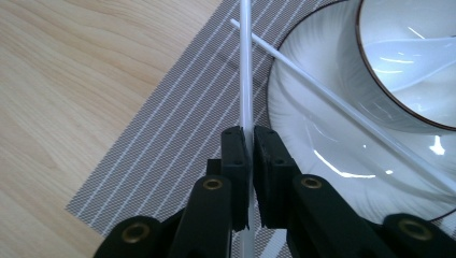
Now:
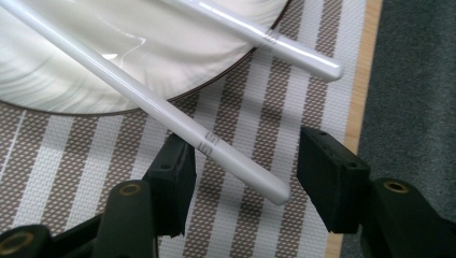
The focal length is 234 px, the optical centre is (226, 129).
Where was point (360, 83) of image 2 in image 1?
out of view
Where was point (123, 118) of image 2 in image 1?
hidden
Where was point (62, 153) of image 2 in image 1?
hidden
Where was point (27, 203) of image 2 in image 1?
[275, 238]
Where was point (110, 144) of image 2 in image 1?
hidden
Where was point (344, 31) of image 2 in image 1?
out of view
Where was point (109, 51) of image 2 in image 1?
[345, 167]
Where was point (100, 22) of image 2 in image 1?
[344, 148]
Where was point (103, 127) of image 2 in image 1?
hidden
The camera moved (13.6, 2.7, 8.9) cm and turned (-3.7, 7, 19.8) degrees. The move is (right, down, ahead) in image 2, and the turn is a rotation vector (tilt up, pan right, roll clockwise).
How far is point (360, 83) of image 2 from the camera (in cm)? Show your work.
Match in image 1: out of view, so can't triangulate
Depth by eye: about 13.5 cm
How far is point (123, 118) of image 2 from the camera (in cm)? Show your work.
Match in image 1: hidden, so can't triangulate
Depth by eye: about 11.8 cm
